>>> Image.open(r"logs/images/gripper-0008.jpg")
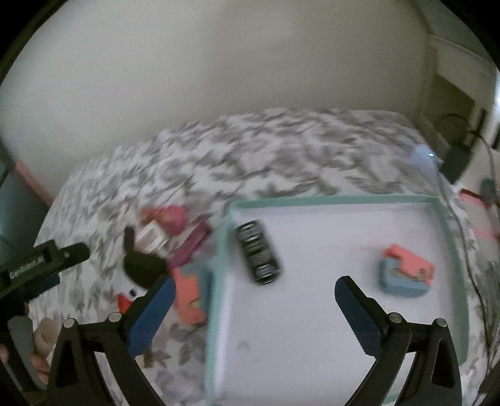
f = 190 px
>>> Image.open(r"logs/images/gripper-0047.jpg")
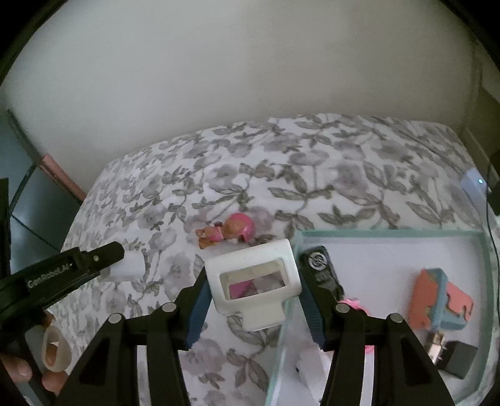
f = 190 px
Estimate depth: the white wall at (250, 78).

357 mm

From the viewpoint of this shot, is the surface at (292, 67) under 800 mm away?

yes

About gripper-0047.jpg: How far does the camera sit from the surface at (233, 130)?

419 mm

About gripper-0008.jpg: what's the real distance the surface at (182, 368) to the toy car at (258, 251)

159 mm

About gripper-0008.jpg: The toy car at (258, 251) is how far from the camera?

189 mm

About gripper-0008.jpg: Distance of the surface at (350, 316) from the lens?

78 mm

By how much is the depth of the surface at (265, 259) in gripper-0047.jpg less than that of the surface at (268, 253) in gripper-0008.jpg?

86 mm

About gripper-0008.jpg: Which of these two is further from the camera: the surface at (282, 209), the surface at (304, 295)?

the surface at (282, 209)

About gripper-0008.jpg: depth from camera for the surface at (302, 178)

266 mm

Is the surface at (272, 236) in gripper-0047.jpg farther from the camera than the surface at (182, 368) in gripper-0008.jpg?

yes

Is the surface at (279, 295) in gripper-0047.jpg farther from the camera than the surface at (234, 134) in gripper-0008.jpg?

no

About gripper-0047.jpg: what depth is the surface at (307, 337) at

170 mm

